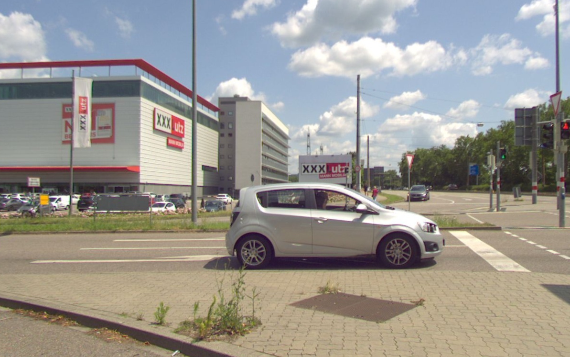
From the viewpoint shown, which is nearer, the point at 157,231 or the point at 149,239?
the point at 149,239

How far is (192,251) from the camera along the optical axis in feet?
36.6

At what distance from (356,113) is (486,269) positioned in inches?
1528

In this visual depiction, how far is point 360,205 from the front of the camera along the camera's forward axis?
9788 mm

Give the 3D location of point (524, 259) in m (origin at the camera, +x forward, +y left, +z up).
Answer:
(8.79, -4.46, -1.47)

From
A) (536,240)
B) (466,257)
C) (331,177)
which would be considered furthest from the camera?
(331,177)

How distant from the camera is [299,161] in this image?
237 ft

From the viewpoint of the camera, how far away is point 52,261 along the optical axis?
34.1 ft

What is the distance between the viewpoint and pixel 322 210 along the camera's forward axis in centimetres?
865

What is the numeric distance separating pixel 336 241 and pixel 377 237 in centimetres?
69

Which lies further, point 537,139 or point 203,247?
point 537,139

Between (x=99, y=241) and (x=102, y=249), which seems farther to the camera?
(x=99, y=241)

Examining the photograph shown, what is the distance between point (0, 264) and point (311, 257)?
674cm

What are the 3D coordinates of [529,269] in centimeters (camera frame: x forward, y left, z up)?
(804, -417, -150)

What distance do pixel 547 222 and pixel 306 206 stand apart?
13042mm

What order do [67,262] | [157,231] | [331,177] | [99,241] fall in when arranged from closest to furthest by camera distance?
[67,262] → [99,241] → [157,231] → [331,177]

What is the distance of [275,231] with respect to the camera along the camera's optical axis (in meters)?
8.30

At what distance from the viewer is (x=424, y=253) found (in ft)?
26.3

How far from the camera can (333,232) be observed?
817 cm

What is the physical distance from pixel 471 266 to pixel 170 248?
718 cm

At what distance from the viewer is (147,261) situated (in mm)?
9922

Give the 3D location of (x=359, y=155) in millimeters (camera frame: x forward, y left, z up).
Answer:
(45667, -7189, 2119)

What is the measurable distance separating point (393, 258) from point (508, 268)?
1938 mm
